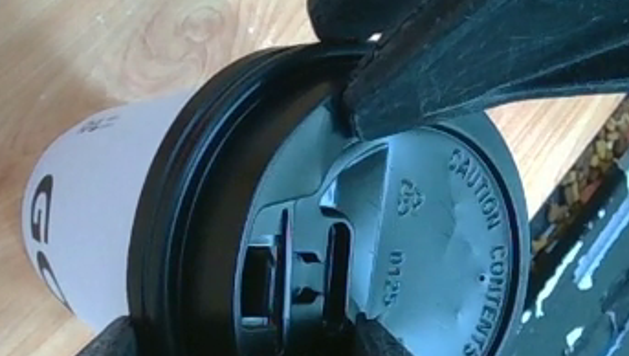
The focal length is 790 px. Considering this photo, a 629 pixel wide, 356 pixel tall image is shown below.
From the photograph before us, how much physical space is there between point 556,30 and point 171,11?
14.9cm

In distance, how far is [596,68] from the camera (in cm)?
13.4

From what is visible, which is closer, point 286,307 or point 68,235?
point 286,307

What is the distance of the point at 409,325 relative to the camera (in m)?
0.15

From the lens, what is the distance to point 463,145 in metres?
0.15

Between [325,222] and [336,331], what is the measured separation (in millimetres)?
20

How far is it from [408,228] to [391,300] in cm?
1.4

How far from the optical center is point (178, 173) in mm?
130

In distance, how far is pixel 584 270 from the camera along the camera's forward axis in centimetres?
39.9

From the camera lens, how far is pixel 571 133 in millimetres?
380

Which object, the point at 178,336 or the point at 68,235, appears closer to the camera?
the point at 178,336

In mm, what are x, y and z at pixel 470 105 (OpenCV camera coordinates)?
(26, -12, 137)

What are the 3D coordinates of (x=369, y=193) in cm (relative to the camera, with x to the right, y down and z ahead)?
(0.9, 0.3, 14.3)

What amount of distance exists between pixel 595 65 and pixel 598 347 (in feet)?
1.02

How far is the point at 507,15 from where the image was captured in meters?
0.12

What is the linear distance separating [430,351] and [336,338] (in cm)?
2.6

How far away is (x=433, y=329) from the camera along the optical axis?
0.517 feet

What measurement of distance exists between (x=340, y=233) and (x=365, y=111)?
2.3 cm

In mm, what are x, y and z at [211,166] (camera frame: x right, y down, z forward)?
(-17, -2, 131)

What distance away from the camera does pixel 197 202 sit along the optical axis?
0.426ft
